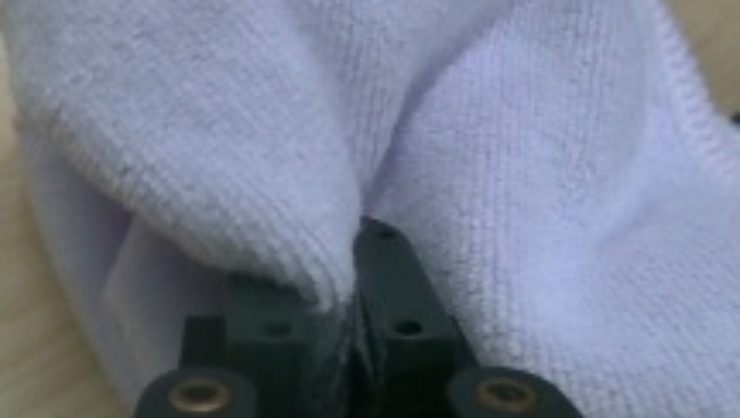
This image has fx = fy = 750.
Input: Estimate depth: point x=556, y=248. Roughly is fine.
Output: 11 centimeters
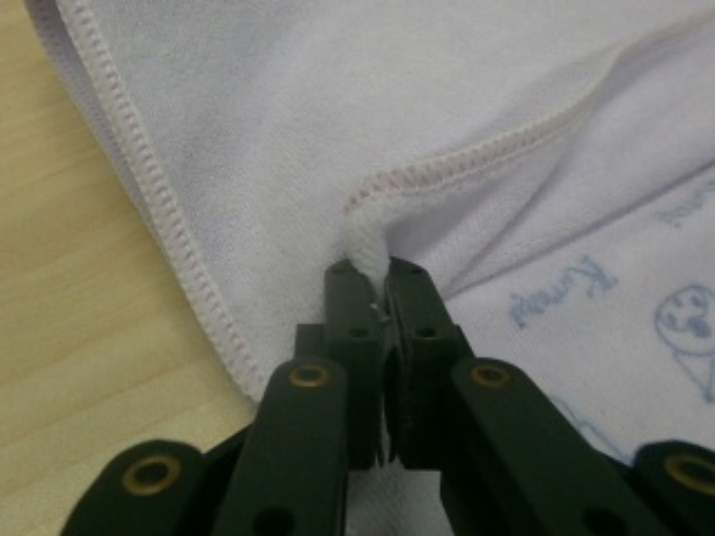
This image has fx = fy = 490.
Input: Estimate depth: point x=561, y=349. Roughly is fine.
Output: 11 centimeters
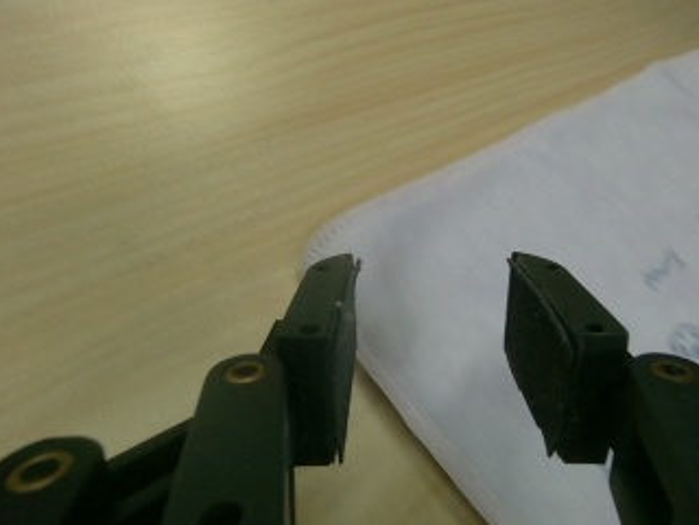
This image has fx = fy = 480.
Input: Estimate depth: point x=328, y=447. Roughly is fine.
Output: 8 centimeters
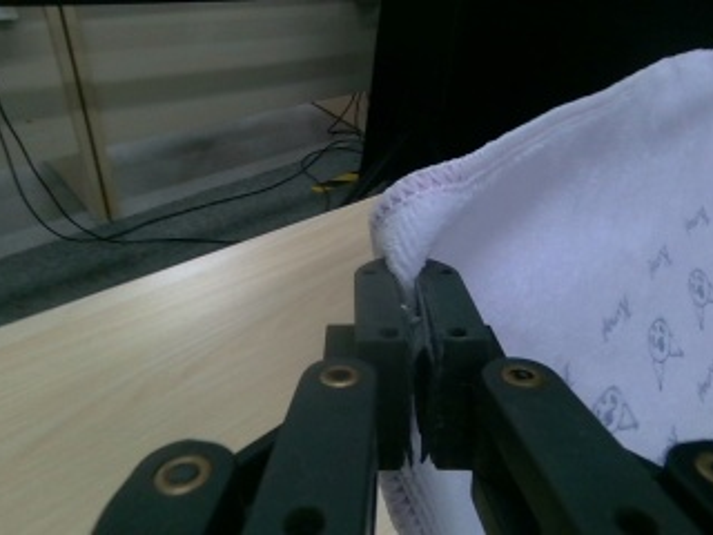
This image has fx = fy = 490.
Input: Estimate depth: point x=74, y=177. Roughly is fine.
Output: 144 centimeters
